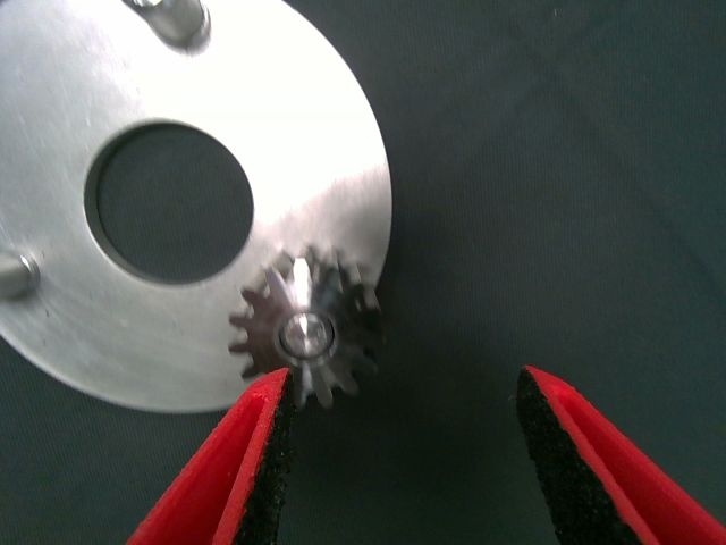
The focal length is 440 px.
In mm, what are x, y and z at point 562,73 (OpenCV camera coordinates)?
(65, -68, 143)

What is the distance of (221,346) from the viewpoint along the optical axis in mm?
146

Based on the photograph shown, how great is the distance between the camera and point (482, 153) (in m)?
0.145

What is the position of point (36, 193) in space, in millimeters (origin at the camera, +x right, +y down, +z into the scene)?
(-100, -26, 131)

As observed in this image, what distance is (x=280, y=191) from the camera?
138 mm

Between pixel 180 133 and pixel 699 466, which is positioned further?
pixel 699 466

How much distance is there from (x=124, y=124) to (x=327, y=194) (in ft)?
0.210

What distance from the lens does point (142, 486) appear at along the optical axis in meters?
0.158

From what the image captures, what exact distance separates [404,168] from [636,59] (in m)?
0.086

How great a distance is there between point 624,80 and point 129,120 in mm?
159

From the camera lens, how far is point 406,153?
0.142 m

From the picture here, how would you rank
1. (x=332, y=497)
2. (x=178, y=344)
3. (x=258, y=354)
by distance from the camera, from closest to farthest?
(x=258, y=354), (x=178, y=344), (x=332, y=497)

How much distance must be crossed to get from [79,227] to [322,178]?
0.077m

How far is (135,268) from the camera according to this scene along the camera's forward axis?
0.143m

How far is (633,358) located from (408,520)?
10.8 centimetres

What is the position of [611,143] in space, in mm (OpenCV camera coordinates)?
(85, -47, 149)

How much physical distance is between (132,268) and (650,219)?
18.0 centimetres

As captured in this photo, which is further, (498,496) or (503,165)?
(498,496)

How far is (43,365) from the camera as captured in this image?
14.3cm

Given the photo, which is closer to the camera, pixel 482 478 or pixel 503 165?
pixel 503 165

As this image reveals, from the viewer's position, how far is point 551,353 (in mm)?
163

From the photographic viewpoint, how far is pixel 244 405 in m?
0.079

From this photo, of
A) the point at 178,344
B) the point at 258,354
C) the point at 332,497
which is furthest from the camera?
the point at 332,497
